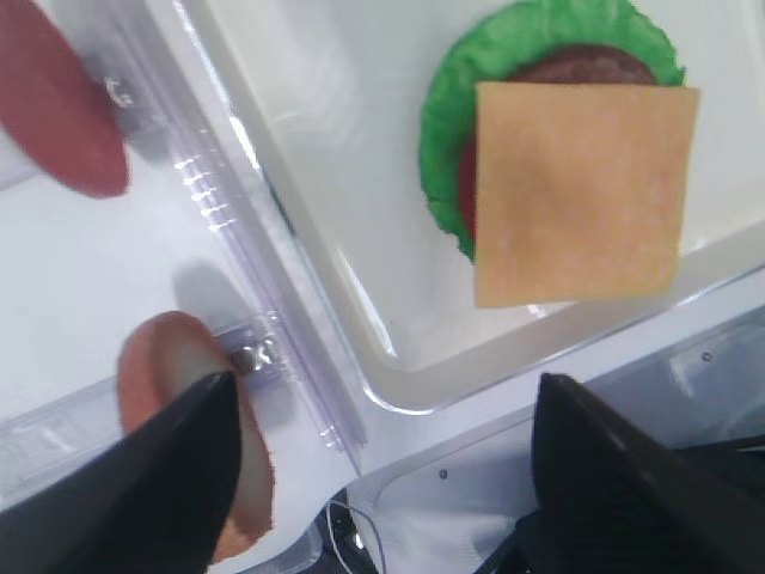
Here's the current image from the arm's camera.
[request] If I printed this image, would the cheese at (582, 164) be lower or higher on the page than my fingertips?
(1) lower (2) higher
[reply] (2) higher
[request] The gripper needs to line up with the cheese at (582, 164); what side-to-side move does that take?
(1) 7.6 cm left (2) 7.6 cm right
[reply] (2) 7.6 cm right
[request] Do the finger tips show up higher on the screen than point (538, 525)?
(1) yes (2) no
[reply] (1) yes
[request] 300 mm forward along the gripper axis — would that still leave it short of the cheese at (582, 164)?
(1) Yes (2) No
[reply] (2) No
